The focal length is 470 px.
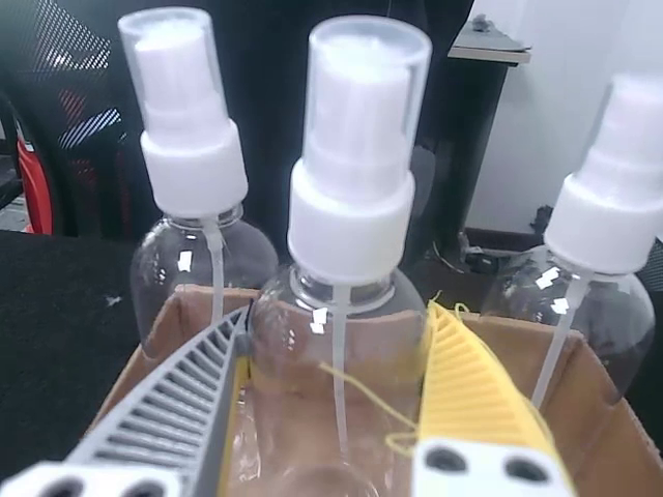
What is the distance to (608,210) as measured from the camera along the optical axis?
101 millimetres

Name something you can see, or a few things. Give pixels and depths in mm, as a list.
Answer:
- upright capped bottle [337, 383]: 106 mm

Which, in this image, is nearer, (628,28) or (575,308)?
(575,308)

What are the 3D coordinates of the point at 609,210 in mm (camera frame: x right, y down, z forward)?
(62, -6, 101)

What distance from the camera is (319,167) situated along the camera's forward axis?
0.277 ft

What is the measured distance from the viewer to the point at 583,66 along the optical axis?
1381 millimetres

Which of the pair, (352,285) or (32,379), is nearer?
(352,285)

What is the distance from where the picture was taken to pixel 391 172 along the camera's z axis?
0.083 m

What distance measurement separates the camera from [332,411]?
4.34 inches

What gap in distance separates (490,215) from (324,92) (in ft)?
5.663

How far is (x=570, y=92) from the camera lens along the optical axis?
4.679 ft

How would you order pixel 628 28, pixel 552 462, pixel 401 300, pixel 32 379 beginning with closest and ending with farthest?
pixel 552 462
pixel 401 300
pixel 32 379
pixel 628 28

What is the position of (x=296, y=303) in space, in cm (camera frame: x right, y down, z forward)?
(-0.5, 1.4, 10.4)

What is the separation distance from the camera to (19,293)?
25.2 cm

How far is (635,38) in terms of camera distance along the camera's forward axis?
4.058ft

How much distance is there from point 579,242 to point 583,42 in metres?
1.544

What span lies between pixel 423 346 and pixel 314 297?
0.100ft

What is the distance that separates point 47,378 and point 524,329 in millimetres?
193
